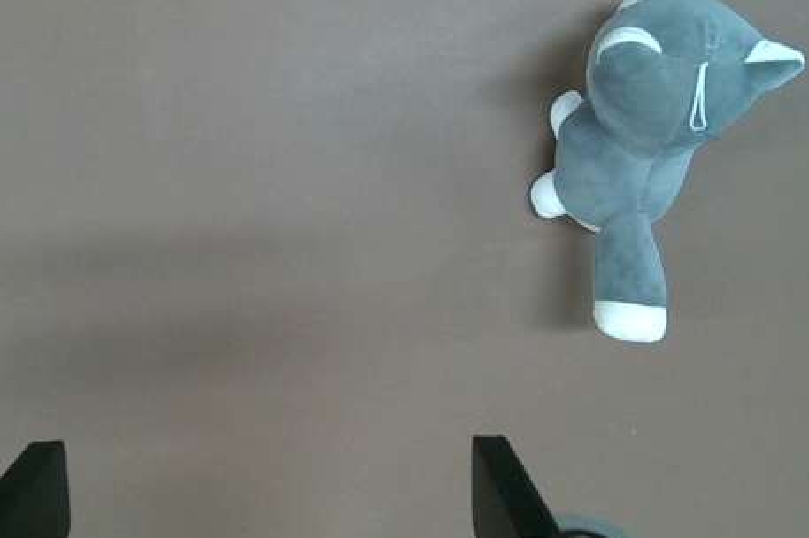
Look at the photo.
From the end effector fingertips to the small plush seen at 675,64 it is forty-two centimetres.
